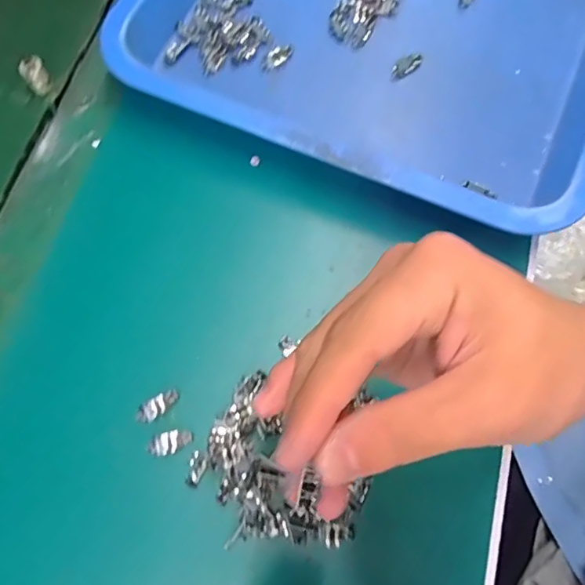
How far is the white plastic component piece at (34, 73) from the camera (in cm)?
37.9
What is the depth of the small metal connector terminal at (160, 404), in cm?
30.7
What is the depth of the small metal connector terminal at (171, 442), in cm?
29.9
